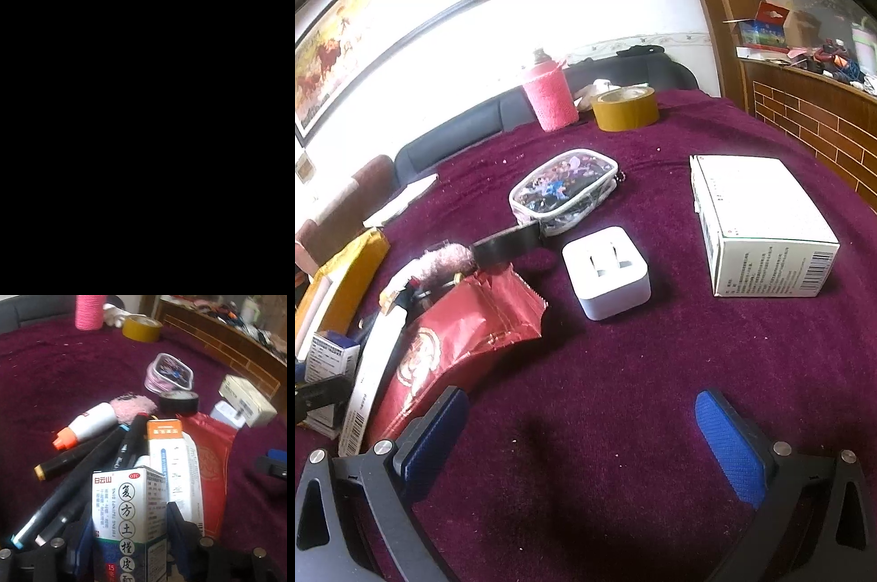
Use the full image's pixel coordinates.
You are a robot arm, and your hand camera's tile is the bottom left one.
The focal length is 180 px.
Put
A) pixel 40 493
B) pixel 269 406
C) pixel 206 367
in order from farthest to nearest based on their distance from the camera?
pixel 206 367, pixel 269 406, pixel 40 493

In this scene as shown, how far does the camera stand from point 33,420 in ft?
0.635

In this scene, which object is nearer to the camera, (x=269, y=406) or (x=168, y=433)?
(x=168, y=433)

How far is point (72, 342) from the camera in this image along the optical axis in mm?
374

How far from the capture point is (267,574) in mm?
47

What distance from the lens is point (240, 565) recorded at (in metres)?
0.059

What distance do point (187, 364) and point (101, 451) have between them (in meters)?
0.333

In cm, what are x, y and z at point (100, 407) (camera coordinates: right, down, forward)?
(-4.4, -3.3, 18.7)

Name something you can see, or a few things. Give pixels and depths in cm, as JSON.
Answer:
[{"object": "black tape roll", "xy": [178, 401], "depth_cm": 22.3}, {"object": "red foil packet", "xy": [211, 463], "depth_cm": 17.1}]

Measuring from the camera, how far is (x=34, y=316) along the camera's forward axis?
0.947 m

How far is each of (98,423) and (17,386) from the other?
173 millimetres

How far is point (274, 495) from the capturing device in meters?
0.199

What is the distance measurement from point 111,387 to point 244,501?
0.239 meters

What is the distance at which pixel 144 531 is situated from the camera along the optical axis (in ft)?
0.267

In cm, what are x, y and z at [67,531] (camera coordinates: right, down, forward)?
(-3.9, 4.7, 8.0)

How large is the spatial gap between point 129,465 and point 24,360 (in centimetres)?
32.2

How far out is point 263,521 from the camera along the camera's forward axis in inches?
6.62
